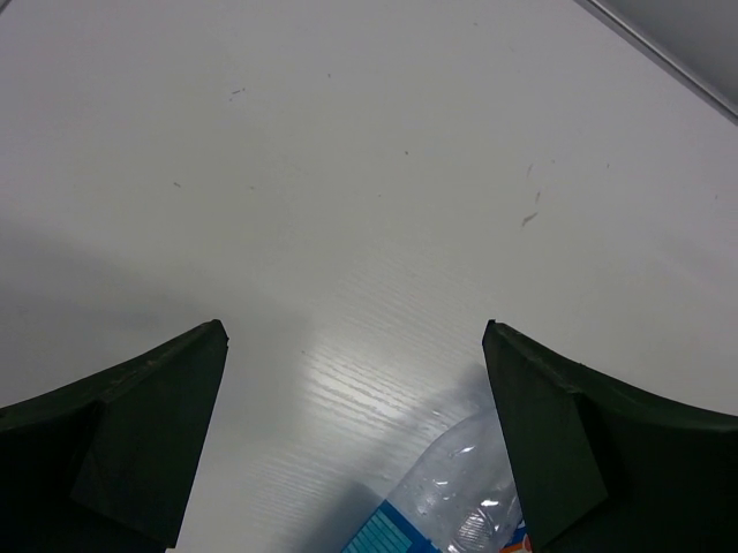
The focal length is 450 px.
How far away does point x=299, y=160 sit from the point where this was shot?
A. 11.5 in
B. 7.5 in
A
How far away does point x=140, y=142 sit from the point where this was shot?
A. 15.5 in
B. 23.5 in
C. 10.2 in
C
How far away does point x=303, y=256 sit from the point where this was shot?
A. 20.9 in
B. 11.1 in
B
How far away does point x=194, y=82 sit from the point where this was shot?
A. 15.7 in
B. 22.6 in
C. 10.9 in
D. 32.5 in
C
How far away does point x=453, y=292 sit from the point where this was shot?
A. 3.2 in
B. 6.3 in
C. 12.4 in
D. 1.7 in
C
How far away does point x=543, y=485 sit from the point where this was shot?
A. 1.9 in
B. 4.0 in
B
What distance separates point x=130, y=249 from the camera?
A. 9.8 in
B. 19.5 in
A
